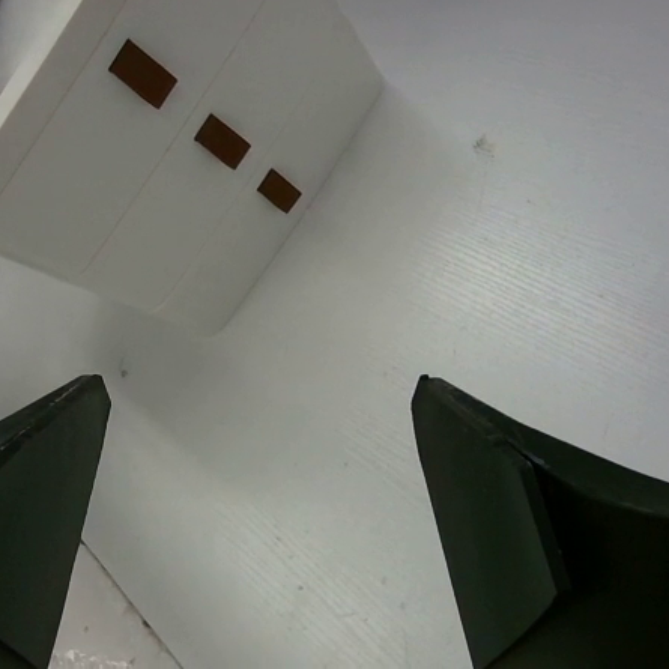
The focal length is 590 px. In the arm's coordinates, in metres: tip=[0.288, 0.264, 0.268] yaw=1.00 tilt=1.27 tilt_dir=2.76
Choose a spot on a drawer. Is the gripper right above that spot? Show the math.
Drawer: pixel (193, 3)
Spot straight below the gripper: (483, 471)
Error right in the picture: about -0.086 m
Error up in the picture: about 0.244 m
Picture right, in the arm's axes = (cos(yaw), sin(yaw)) = (cos(1.00), sin(1.00)) = (0.540, 0.841)
Picture up, in the arm's axes = (-sin(yaw), cos(yaw)) = (-0.841, 0.540)
Move = error right * picture right + error up * picture up = -0.086 * (0.540, 0.841) + 0.244 * (-0.841, 0.540) = (-0.252, 0.059) m
Goal = tip + move = (0.288, 0.264) + (-0.252, 0.059) = (0.036, 0.323) m
Length of the move = sqrt((-0.252)^2 + 0.059^2) = 0.259 m
Lined up (within 0.02 m)? 0.259 >= 0.02, so no
